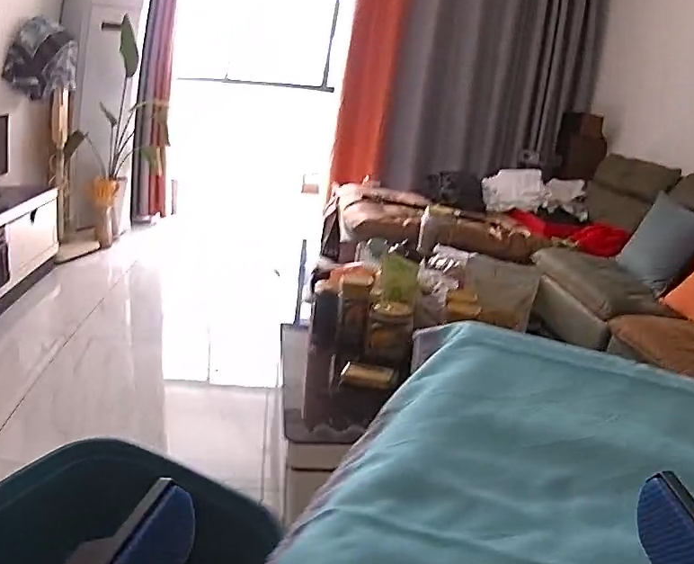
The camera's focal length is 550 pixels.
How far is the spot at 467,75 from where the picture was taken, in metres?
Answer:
3.41 meters
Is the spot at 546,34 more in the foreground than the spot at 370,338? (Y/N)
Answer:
N
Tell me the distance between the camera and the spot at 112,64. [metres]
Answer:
2.81 meters
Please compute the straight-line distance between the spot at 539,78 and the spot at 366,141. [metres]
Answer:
1.27 meters
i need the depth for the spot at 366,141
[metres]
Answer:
3.53 meters
